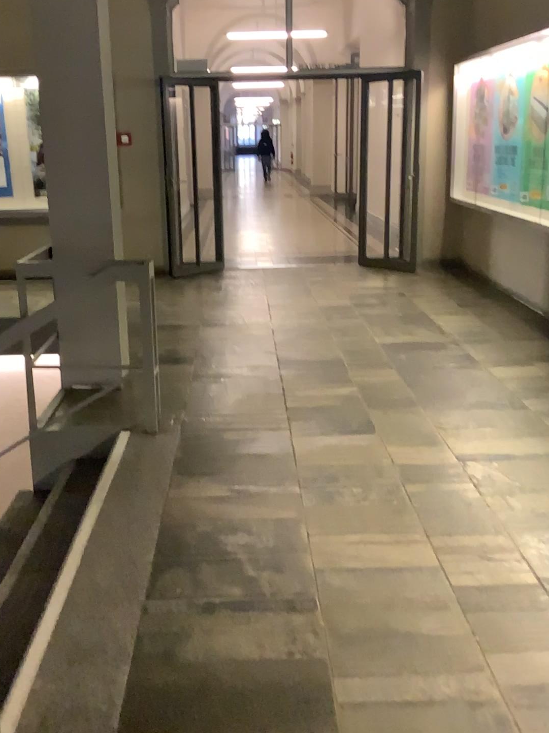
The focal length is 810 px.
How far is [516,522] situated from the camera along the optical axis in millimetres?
3204

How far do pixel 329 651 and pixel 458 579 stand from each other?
23.9 inches

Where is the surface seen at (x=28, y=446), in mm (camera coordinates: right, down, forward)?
(-1327, 430, 4351)

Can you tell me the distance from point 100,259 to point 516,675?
3283 mm

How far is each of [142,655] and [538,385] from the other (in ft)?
10.4

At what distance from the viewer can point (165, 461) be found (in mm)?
3839

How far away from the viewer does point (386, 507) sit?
3351 millimetres

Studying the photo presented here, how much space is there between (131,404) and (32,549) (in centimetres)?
140

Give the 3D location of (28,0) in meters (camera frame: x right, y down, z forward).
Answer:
(-1.39, -2.07, 4.43)

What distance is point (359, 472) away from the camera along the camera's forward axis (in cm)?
368

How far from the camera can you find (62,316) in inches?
173

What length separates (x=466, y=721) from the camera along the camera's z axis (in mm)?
2161

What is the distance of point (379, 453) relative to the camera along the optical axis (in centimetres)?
388

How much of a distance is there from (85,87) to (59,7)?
1.48 ft

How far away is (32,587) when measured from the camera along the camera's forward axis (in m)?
3.07

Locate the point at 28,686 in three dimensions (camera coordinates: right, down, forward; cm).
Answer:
(-69, 90, 230)

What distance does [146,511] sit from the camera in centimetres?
333
